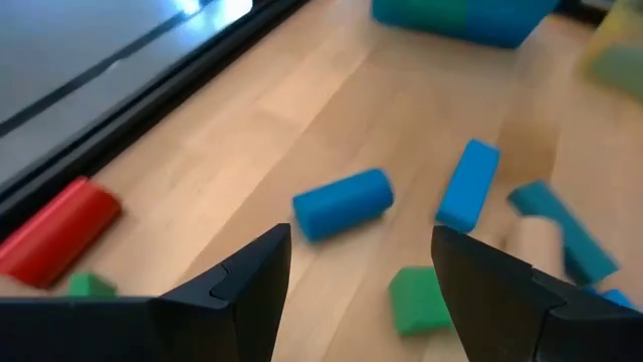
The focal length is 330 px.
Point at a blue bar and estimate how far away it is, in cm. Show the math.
Position in the image: (468, 185)
Opposite edges: (450, 178), (487, 192)
Apparent size = √((487 - 450)² + (192 - 178)²) = 40 px
Actual size ≈ 2.6 cm
Depth = focal length × actual size / apparent size = 330 × 2.6 / 40 = 21.4 cm
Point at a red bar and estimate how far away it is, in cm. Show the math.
Position in the image: (58, 231)
Opposite edges: (36, 213), (79, 256)
Apparent size = √((79 - 36)² + (256 - 213)²) = 61 px
Actual size ≈ 3.2 cm
Depth = focal length × actual size / apparent size = 330 × 3.2 / 61 = 17.3 cm
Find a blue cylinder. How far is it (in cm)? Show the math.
Position in the image: (344, 203)
Opposite edges: (296, 222), (390, 187)
Apparent size = √((390 - 296)² + (222 - 187)²) = 100 px
Actual size ≈ 6.3 cm
Depth = focal length × actual size / apparent size = 330 × 6.3 / 100 = 20.8 cm
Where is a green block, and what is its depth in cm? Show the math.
Position in the image: (417, 300)
Opposite edges: (411, 268), (424, 332)
Apparent size = √((424 - 411)² + (332 - 268)²) = 65 px
Actual size ≈ 3.3 cm
Depth = focal length × actual size / apparent size = 330 × 3.3 / 65 = 16.8 cm
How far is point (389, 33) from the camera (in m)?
0.347
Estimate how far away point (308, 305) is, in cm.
18.7
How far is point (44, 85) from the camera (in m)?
0.267
